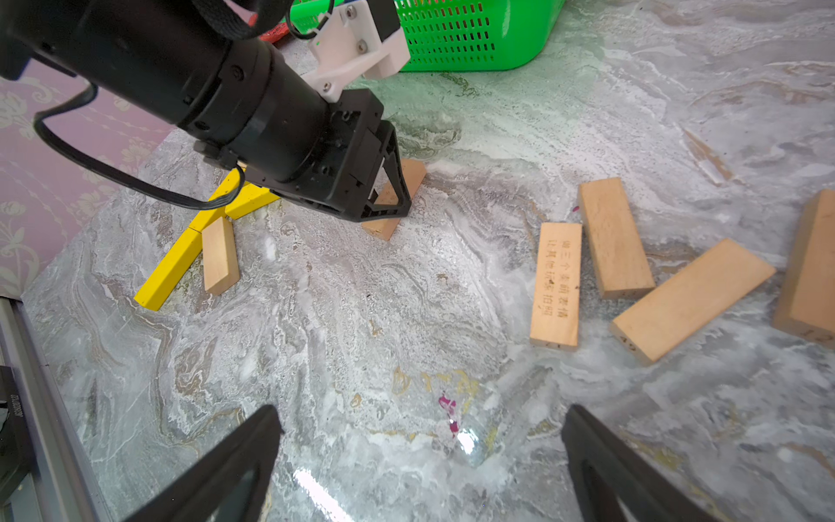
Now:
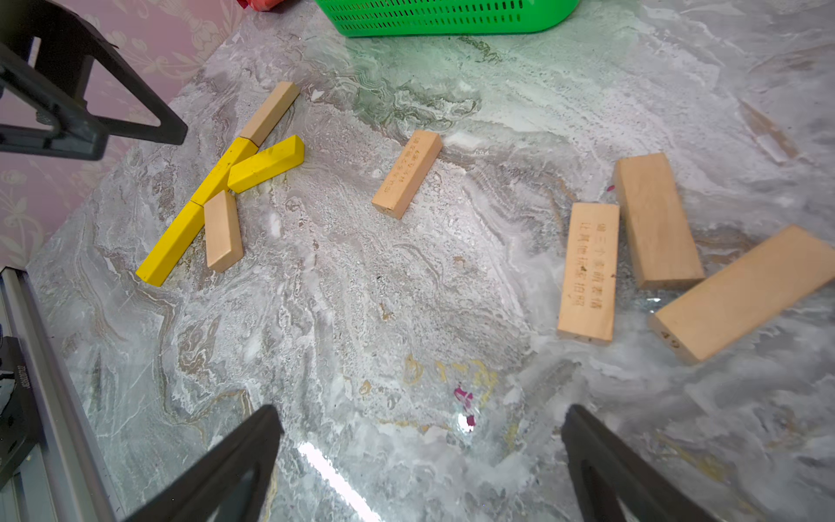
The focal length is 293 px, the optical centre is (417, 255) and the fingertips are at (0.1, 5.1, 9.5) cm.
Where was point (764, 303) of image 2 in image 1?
[705, 307]
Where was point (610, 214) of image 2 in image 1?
[574, 232]
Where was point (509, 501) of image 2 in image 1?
[489, 500]
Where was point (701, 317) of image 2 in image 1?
[653, 322]
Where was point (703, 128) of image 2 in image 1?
[653, 155]
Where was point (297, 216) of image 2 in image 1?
[292, 240]
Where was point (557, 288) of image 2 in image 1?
[530, 300]
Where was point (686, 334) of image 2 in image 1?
[640, 338]
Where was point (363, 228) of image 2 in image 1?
[354, 249]
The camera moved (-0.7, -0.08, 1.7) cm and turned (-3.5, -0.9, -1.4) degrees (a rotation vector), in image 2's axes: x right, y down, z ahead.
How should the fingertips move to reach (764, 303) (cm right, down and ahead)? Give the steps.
In image 1: (705, 307)
Lens distortion: small
Without the rotation = (705, 307) rotated by (3.5, 0.9, 1.4) degrees = (710, 296)
Shift in x = 710 − 764 = -54 px
Pixels from centre = 710 − 417 = 293 px
Depth = (focal length × move right − pixels from centre × move ahead) / shift = (293 × (-0.7) − 293 × 1.7) / (-54) = (-205.1 − 498.1) / (-54) = -703.2 / (-54) = 13.0 cm
Right of the camera = (x − centre x) × depth / focal length = (764 − 417) × 13.0 / 293 = 15.4 cm
Down from the camera = (y − centre y) × depth / focal length = (303 − 255) × 13.0 / 293 = 2.1 cm
Offset = (right, down, depth) − fingertips = (15.4, 2.1, 13.0) − (0.1, 5.1, 9.5) = (15.3, -3.0, 3.5) cm
Is that point where the fingertips would close? no
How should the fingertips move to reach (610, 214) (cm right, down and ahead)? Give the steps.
In image 1: (574, 232)
Lens distortion: small
Without the rotation = (574, 232) rotated by (3.5, 0.9, 1.4) degrees = (582, 218)
Shift in x = 582 − 610 = -28 px
Pixels from centre = 582 − 417 = 165 px
Depth = (focal length × move right − pixels from centre × move ahead) / shift = (293 × (-0.7) − 165 × 1.7) / (-28) = (-205.1 − 280.5) / (-28) = -485.6 / (-28) = 17.3 cm
Right of the camera = (x − centre x) × depth / focal length = (610 − 417) × 17.3 / 293 = 11.4 cm
Down from the camera = (y − centre y) × depth / focal length = (214 − 255) × 17.3 / 293 = -2.4 cm
Offset = (right, down, depth) − fingertips = (11.4, -2.4, 17.3) − (0.1, 5.1, 9.5) = (11.3, -7.5, 7.8) cm
Is that point where the fingertips would close? no
